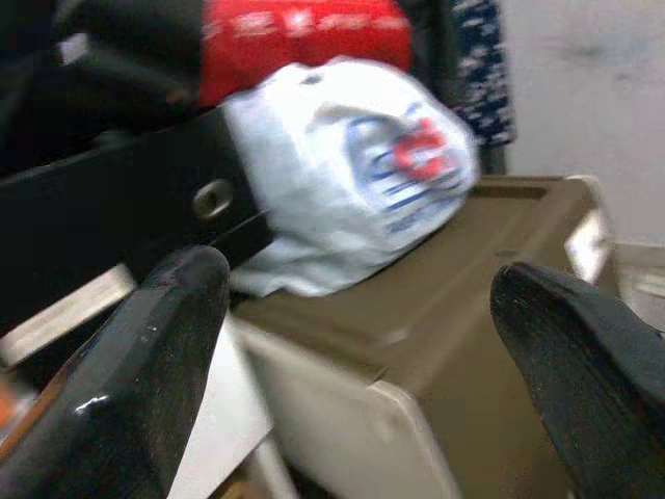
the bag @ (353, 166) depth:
40.7 cm
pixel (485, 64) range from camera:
119.6 cm
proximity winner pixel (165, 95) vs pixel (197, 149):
pixel (165, 95)
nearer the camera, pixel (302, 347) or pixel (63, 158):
pixel (63, 158)
